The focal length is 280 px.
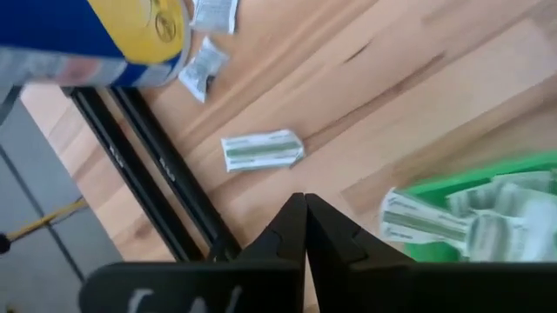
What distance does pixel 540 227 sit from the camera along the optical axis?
0.620ft

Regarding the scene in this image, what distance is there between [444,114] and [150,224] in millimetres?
346

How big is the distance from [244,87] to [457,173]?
0.640ft

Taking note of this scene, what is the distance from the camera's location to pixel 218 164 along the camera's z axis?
0.298 metres

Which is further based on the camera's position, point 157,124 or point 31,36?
point 157,124

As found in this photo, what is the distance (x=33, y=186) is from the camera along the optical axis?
66.49 inches

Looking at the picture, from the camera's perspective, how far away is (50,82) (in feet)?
0.646

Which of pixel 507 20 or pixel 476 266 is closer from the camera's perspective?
pixel 476 266

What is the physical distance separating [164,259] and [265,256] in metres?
0.356

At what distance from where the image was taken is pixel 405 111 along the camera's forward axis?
223 mm

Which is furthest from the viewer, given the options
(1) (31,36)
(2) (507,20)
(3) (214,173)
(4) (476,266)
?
(3) (214,173)

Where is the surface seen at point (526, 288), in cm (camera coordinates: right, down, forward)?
(3.2, 1.7, 3.6)

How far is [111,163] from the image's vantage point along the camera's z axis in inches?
14.06

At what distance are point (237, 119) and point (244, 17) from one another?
9.2cm

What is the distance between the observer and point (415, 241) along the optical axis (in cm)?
18.8

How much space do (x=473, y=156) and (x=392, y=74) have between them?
0.088 m

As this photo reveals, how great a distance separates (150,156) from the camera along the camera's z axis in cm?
30.3

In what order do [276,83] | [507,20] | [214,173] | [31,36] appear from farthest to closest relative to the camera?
[214,173]
[276,83]
[507,20]
[31,36]

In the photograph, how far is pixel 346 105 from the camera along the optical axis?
0.237m

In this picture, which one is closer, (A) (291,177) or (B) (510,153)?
(B) (510,153)

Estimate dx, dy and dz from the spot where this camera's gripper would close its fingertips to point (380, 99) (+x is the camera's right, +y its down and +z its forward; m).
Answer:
(0.071, -0.067, 0.117)

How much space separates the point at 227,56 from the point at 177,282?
0.258m

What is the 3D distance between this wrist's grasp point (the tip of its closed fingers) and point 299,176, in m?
0.158

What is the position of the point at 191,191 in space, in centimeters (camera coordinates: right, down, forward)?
(-9.5, 3.5, 30.0)

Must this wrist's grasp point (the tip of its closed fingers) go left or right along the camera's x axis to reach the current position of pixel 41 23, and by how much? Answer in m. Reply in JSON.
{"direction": "left", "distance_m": 0.145}

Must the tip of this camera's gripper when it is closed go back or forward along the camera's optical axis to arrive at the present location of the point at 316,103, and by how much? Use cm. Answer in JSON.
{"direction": "forward", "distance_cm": 13.6}

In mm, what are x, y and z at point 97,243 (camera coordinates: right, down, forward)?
(-1054, 482, 1600)
